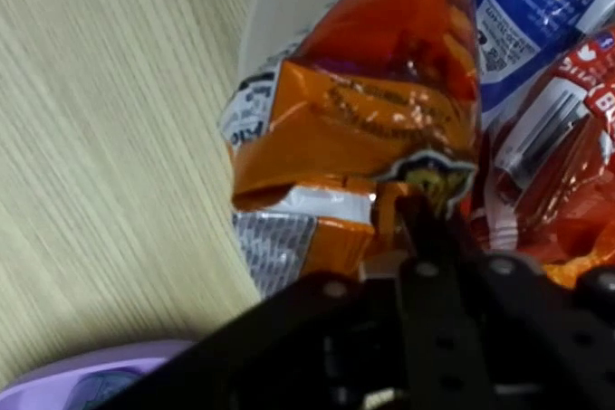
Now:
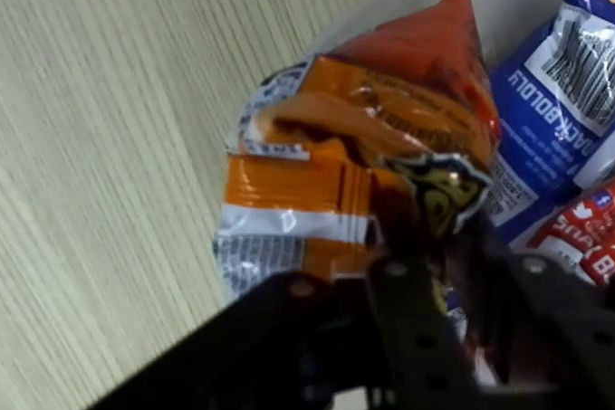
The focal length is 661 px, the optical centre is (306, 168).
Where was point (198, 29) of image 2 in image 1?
out of view
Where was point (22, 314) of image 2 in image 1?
[42, 187]
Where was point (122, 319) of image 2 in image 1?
[138, 190]
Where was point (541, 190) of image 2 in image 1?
[543, 42]
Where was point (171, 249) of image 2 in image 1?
[182, 120]
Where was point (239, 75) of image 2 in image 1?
out of view
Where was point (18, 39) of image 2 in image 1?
out of view
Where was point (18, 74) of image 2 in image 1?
out of view
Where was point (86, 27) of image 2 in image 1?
out of view
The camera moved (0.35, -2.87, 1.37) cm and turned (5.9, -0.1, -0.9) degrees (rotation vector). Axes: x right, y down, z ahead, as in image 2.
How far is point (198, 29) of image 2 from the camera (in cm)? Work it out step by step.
In image 1: out of view, so can't triangulate
Depth by eye ≈ 26.5 cm
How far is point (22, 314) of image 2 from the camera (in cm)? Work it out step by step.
In image 1: (42, 187)
Lens distortion: small
Without the rotation = (42, 187) rotated by (-5.9, 0.1, 0.9) degrees = (40, 251)
Shift in y = 251 − 314 = -63 px
Pixels from centre = 251 − 168 = 83 px
Depth = (focal length × move down − pixels from centre × move ahead) / shift = (661 × (-2.87) − 83 × 1.37) / (-63) = (-1897.07 − 113.71) / (-63) = -2010.78 / (-63) = 31.9 cm
